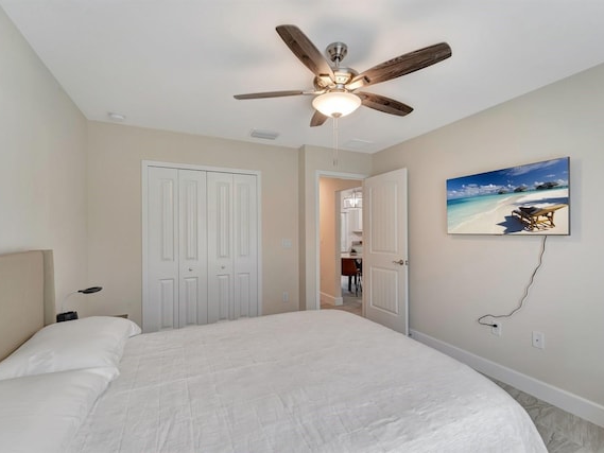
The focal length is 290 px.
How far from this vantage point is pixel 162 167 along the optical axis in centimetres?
328

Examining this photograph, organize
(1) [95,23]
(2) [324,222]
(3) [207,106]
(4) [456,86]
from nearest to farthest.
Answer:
(1) [95,23]
(4) [456,86]
(3) [207,106]
(2) [324,222]

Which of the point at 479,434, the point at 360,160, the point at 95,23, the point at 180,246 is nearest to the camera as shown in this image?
the point at 479,434

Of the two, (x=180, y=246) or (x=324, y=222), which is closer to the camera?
(x=180, y=246)

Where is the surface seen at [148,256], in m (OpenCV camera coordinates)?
(-1.67, 0.32, 3.20)

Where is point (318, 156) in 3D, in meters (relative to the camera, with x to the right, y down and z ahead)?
(0.23, -0.93, 3.83)

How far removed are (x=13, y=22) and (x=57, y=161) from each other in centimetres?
89

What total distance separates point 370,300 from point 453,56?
3.00 metres

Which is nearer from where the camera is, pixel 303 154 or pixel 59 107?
pixel 59 107

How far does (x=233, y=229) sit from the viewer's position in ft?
11.8

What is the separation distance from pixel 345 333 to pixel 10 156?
2.12 meters

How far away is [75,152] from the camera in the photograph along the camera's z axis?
2633mm

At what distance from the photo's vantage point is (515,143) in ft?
8.01

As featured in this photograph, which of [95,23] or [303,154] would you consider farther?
[303,154]

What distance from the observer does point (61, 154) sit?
7.41 feet

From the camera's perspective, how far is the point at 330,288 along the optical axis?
5429 millimetres

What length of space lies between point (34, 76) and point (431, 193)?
3477 mm

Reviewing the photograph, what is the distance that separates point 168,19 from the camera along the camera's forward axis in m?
1.58

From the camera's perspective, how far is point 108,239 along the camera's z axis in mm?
3051

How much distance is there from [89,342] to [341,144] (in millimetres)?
3218

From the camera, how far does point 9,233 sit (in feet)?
5.07

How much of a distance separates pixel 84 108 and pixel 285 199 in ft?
7.32

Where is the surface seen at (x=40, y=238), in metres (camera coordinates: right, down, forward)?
(-1.68, 0.08, 1.91)
